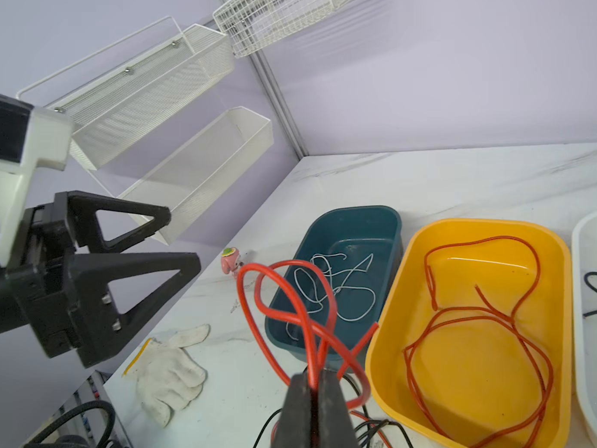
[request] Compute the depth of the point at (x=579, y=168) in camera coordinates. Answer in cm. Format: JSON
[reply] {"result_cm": 41.6}
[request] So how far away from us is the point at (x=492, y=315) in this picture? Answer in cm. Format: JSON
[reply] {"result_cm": 33.4}
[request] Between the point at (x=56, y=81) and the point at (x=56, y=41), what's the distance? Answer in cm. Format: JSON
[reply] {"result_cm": 6.3}
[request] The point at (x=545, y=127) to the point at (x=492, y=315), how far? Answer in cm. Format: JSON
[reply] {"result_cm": 36.4}
